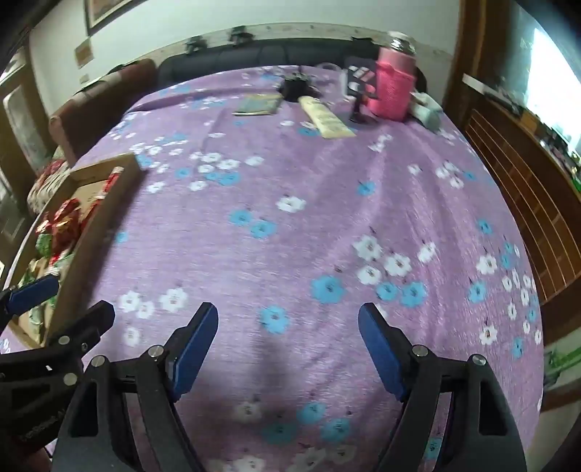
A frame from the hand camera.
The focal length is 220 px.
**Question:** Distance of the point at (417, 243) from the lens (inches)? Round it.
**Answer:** 8 inches

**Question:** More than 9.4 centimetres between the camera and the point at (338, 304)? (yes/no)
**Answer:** yes

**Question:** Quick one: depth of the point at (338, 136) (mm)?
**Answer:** 297 millimetres

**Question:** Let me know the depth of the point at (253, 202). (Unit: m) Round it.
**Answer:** 0.23 metres

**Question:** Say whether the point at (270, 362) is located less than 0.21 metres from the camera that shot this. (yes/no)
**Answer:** yes

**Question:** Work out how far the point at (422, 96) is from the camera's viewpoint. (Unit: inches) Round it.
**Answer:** 15 inches

